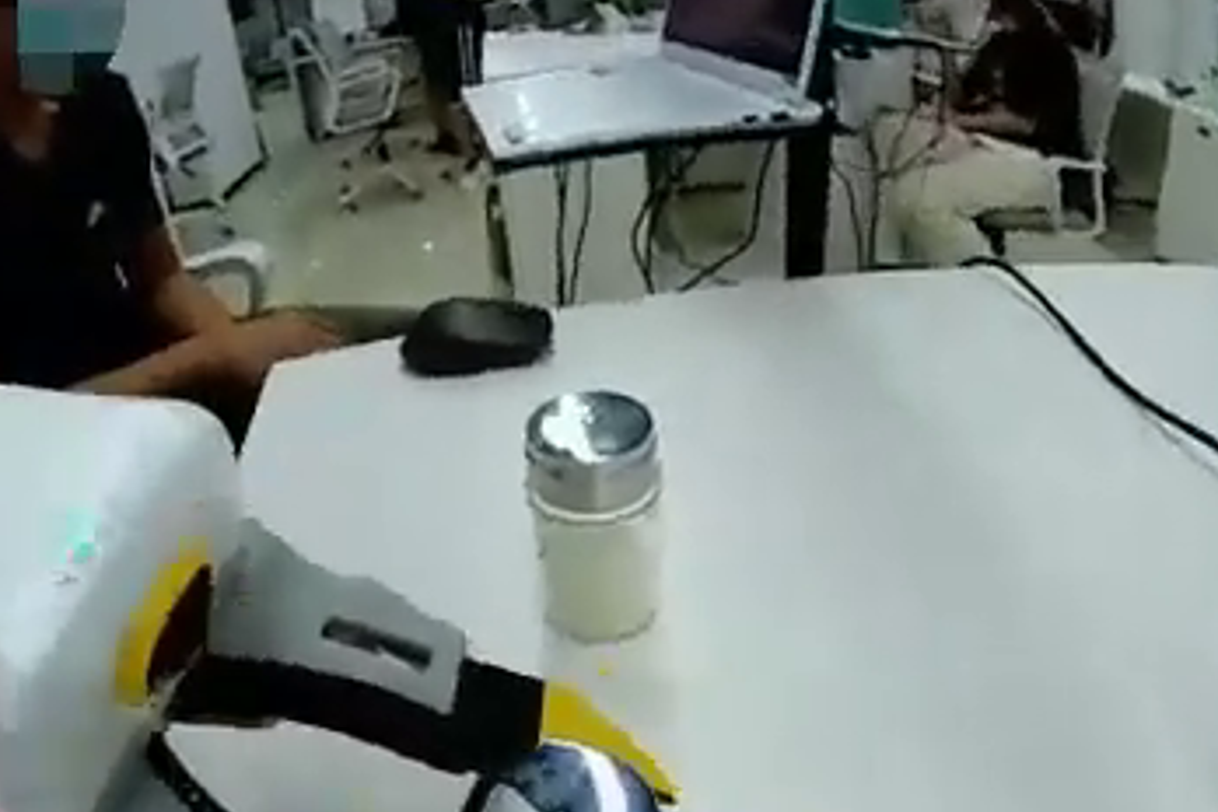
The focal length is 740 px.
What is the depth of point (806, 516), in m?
0.329
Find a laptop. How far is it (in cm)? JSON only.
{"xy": [726, 71], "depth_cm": 58.5}
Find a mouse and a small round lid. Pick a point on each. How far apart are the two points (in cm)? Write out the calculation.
Mouse: pixel (460, 334), depth ~ 45.8 cm
Small round lid: pixel (593, 439), depth ~ 24.2 cm
Gap in the image plane ~ 10.9 cm
Depth gap = 45.8 - 24.2 = 21.6 cm
Straight-line distance = sqrt(gap in the image plane**2 + depth gap**2) = sqrt(10.9**2 + 21.6**2) = 24.2 cm
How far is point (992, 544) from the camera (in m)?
0.297
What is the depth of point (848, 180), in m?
1.685
